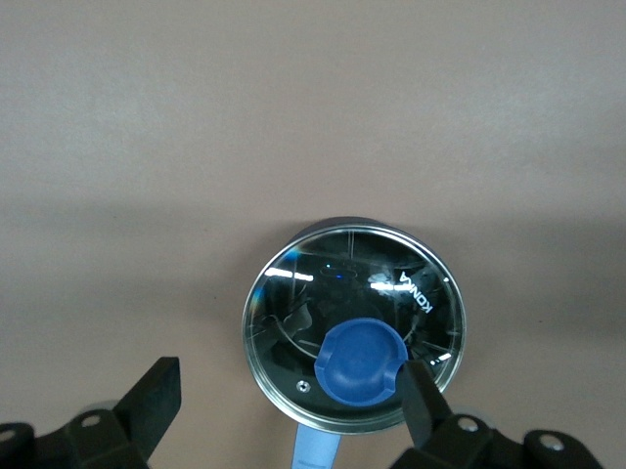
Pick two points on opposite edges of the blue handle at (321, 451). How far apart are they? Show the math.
True span ≈ 3.5 cm
Opposite edges: (294, 446), (336, 454)
Span in the image = √((336 − 294)² + (454 − 446)²) = 43 px
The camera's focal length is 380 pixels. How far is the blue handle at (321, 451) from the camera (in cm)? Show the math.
Depth = focal length × true span ÷ span in the image = 380 × 3.5 ÷ 43 = 30.9 cm
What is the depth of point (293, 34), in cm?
33.7
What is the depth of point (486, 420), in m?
0.397
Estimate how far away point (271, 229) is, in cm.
36.6
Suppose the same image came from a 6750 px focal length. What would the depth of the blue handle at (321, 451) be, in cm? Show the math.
Depth = focal length × true span ÷ span in the image = 6750 × 3.5 ÷ 43 = 549.4 cm
